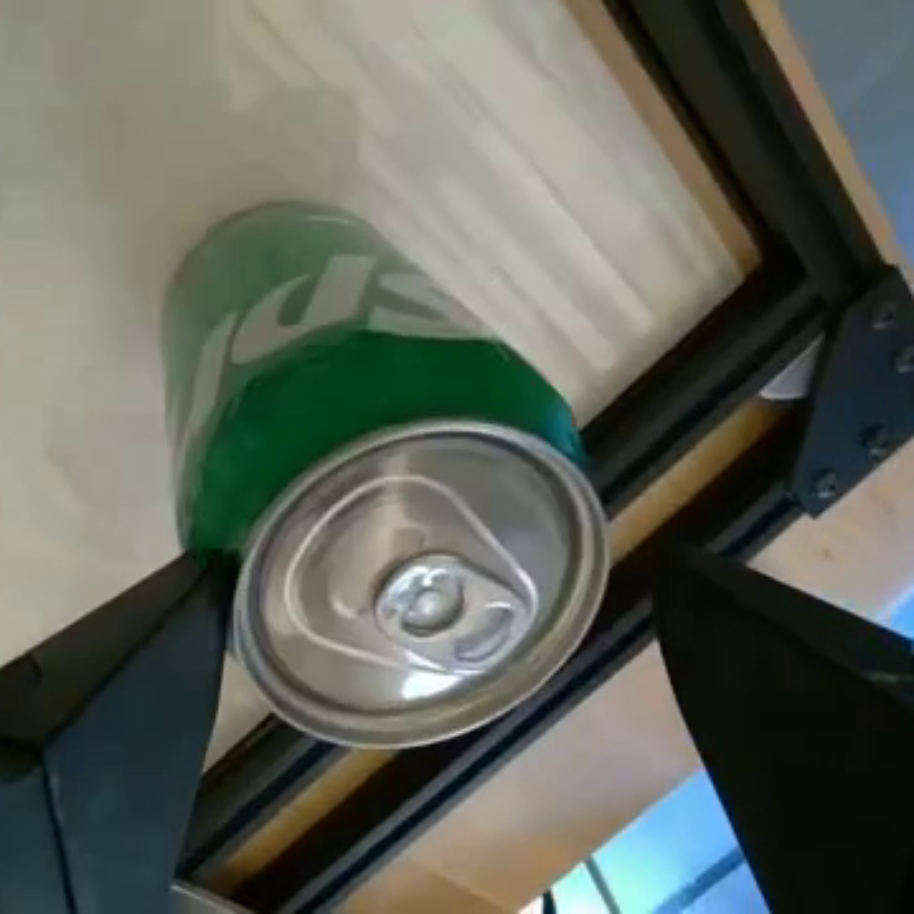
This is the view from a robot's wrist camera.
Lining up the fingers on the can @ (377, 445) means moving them 0.9 centimeters to the left and 2.1 centimeters up.
